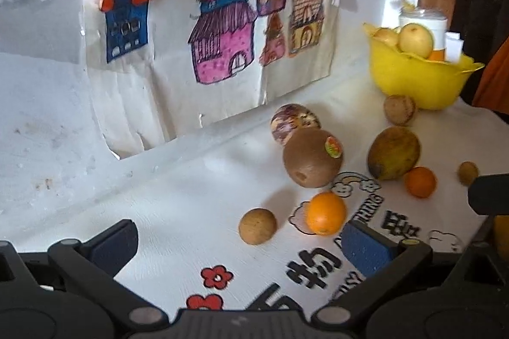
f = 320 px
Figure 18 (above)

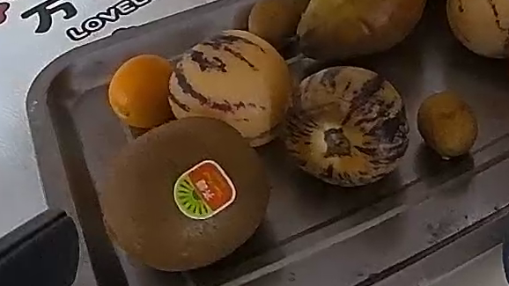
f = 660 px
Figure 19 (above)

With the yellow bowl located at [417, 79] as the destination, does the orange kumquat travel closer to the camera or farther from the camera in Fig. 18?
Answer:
Farther
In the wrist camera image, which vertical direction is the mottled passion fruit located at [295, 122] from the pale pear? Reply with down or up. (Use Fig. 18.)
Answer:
Down
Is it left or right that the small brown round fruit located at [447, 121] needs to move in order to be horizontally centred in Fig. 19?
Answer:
Left
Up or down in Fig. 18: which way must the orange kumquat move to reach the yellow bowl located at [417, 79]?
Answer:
Up
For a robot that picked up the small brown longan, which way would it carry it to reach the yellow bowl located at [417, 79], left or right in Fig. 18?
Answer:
Right
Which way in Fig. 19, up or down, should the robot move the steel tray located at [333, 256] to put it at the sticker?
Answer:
Up
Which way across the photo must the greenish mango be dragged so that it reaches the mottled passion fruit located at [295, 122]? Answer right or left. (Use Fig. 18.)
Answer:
Left
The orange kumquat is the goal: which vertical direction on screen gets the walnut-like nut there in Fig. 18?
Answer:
Down
